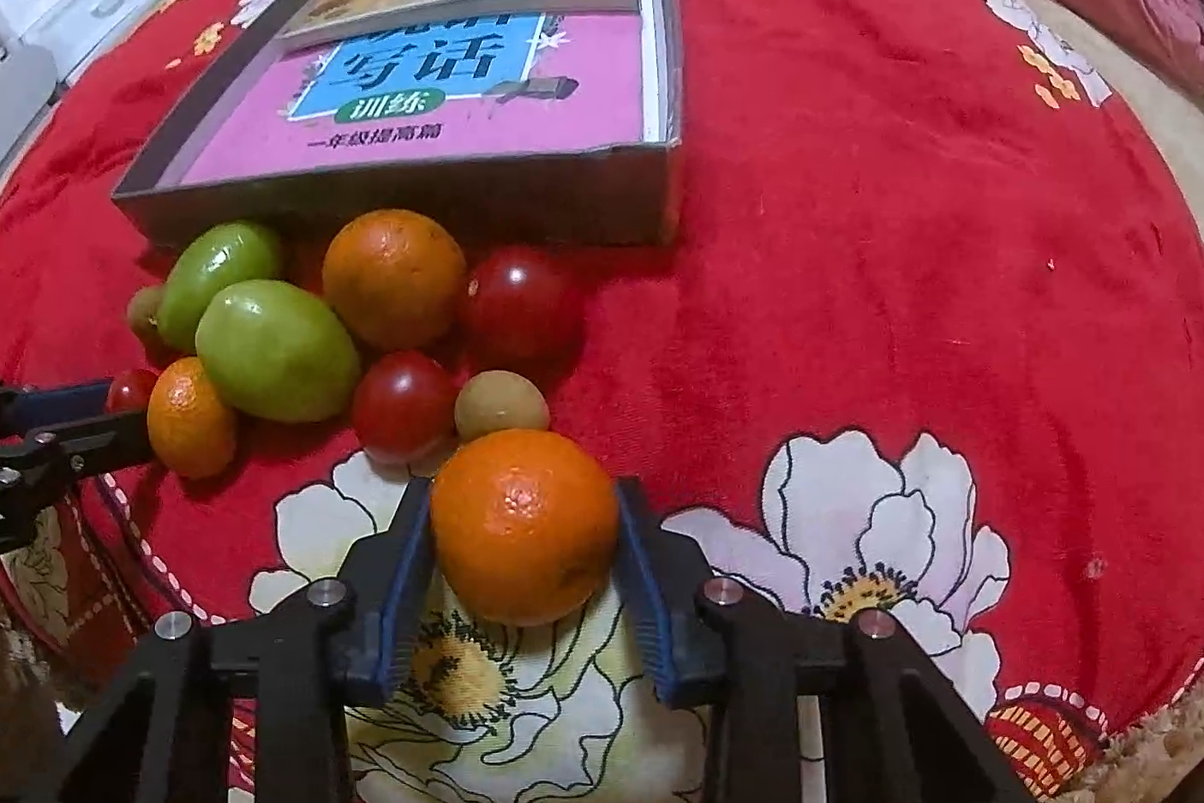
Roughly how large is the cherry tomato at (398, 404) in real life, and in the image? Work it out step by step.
True size ≈ 2.7 cm
Opposite edges: (367, 373), (438, 444)
Size in pixels = √((438 - 367)² + (444 - 373)²) = 100 px
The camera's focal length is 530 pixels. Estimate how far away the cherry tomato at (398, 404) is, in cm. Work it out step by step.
Distance = focal length · true size / size in pixels = 530 · 2.7 / 100 = 14.3 cm
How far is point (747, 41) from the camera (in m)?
0.190
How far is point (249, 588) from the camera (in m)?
0.127
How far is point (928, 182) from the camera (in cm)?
14.1
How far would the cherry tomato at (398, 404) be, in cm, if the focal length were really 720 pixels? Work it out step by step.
Distance = focal length · true size / size in pixels = 720 · 2.7 / 100 = 19.4 cm
